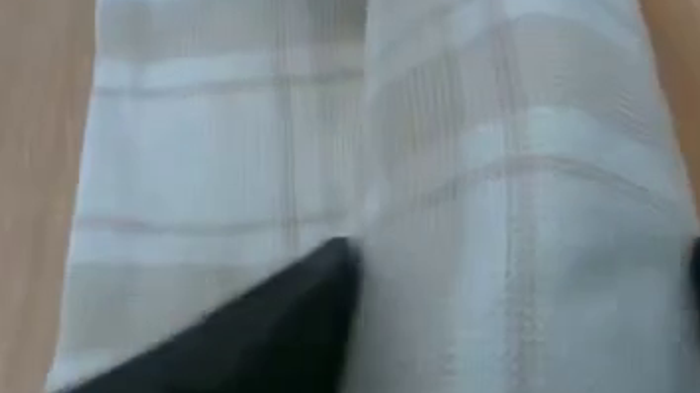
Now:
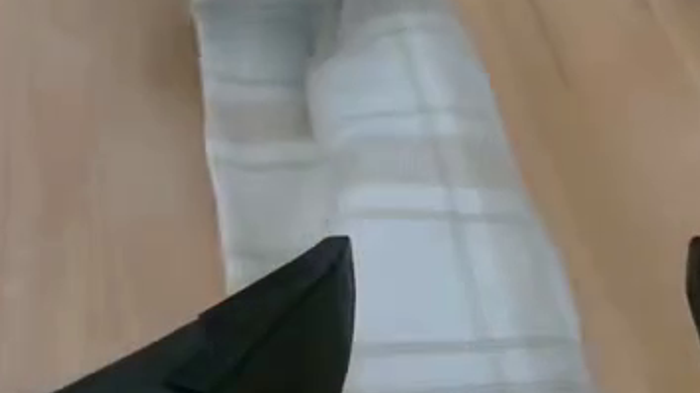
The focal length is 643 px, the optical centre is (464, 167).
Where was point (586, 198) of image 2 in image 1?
out of view
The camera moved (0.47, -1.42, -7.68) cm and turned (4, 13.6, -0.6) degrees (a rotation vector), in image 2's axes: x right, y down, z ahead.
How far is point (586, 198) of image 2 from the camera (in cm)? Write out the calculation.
Match in image 1: out of view, so can't triangulate
Depth ≈ 27.7 cm
